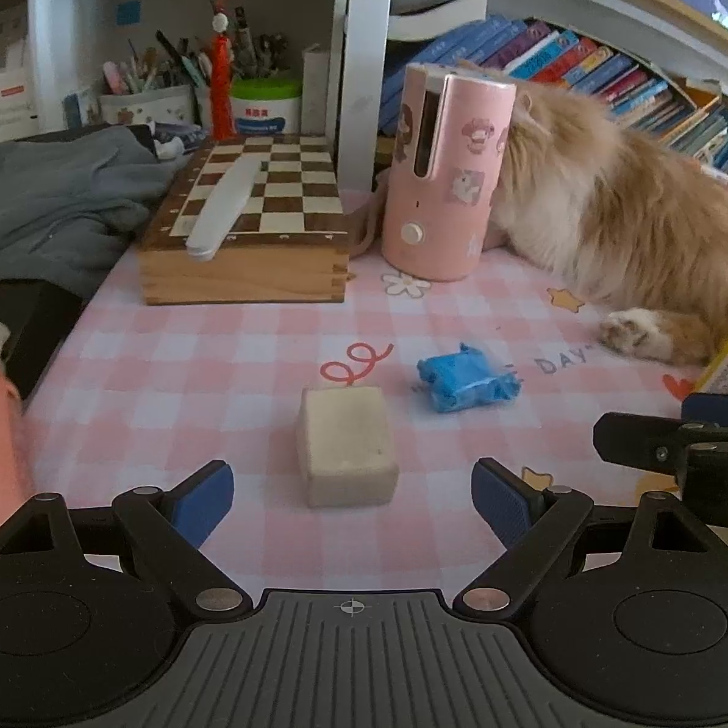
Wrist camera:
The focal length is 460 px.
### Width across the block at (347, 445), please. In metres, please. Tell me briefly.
The physical width of the block at (347, 445) comes out to 0.043 m.

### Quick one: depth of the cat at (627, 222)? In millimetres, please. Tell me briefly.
The camera is separated from the cat at (627, 222) by 344 mm.

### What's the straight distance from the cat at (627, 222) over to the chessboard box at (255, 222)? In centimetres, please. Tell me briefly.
The distance separating the cat at (627, 222) and the chessboard box at (255, 222) is roughly 31.7 cm.

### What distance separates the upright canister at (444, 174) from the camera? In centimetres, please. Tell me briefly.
The depth of the upright canister at (444, 174) is 29.3 cm.

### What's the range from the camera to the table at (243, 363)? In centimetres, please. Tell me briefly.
From the lens, the table at (243, 363) is about 26.6 cm away.

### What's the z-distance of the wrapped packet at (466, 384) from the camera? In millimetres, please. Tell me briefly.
The depth of the wrapped packet at (466, 384) is 241 mm.

